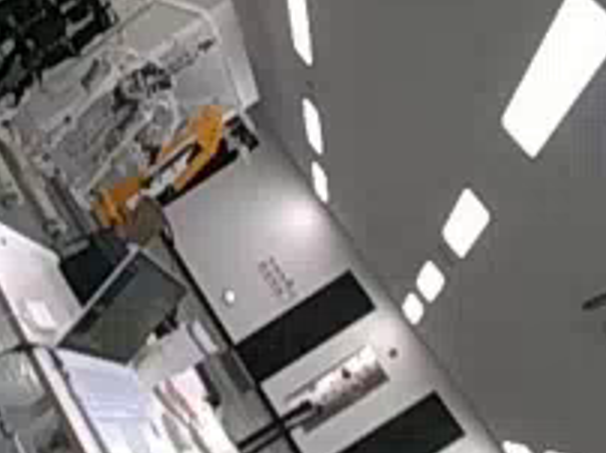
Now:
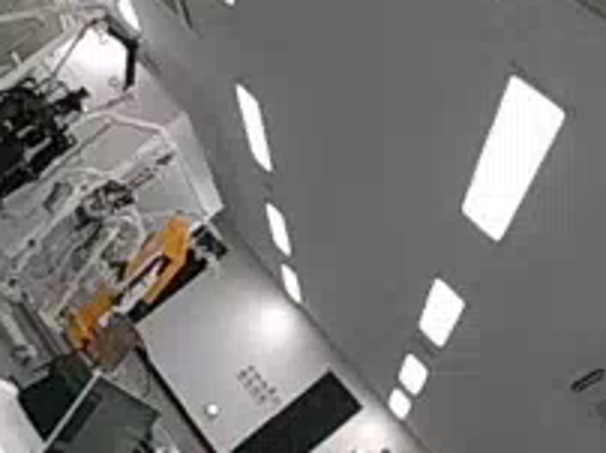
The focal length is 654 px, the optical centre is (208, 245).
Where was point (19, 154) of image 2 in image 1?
[61, 29]
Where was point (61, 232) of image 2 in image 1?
[97, 111]
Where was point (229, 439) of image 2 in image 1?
[243, 326]
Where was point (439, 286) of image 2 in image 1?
[467, 197]
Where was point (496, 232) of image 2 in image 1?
[533, 148]
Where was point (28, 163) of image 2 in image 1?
[69, 39]
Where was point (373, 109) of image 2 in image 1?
[424, 8]
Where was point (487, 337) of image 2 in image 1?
[508, 251]
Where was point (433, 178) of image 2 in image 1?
[476, 86]
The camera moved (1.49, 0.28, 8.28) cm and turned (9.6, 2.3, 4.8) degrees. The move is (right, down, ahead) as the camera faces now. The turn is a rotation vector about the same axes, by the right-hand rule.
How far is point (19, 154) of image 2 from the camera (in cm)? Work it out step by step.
Match in image 1: (61, 29)
Lens distortion: small
With the camera's turn undone = (61, 29) rotated by (-9.6, -2.3, -4.8) degrees = (27, 157)
Parallax in x = 27 - 19 = 8 px, too small to triangulate
Depth: about 327.2 cm
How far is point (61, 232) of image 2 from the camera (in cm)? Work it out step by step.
Match in image 1: (97, 111)
Lens distortion: small
With the camera's turn undone = (97, 111) rotated by (-9.6, -2.3, -4.8) degrees = (66, 232)
Parallax in x = 66 - 61 = 5 px, too small to triangulate
Depth: about 522.3 cm
